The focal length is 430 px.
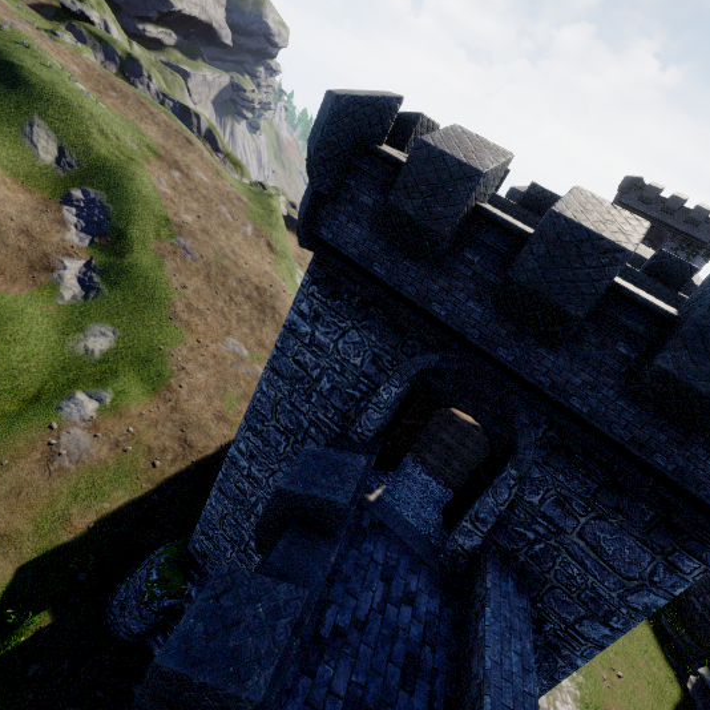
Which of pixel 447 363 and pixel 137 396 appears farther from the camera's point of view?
pixel 137 396

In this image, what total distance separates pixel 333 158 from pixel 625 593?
395 inches

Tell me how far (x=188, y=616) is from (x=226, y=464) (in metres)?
8.07

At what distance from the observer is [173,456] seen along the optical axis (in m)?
21.1

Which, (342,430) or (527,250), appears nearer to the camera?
(527,250)

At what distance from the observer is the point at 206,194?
39421 mm

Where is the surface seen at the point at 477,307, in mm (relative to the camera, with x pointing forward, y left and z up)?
(7784, -2291, 902)

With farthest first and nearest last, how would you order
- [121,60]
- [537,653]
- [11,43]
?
[121,60]
[11,43]
[537,653]

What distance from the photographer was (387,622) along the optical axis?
8301 mm

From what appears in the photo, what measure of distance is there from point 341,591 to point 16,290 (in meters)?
27.2

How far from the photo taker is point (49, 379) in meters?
22.9

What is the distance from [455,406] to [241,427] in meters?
6.34

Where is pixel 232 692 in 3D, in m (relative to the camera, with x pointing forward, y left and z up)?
(4.88, 1.31, -3.60)

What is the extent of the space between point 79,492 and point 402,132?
61.6 ft

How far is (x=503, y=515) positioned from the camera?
907cm

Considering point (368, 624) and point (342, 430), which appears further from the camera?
point (342, 430)

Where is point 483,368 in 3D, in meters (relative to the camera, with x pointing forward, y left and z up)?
(8.09, -2.46, -0.24)

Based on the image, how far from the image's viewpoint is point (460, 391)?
1013cm

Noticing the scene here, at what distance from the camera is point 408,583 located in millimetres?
9184

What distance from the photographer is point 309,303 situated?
10.3 meters

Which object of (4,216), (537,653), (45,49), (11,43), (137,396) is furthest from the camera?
(45,49)

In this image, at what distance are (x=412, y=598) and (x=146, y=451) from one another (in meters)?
16.2

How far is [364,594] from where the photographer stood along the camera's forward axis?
337 inches
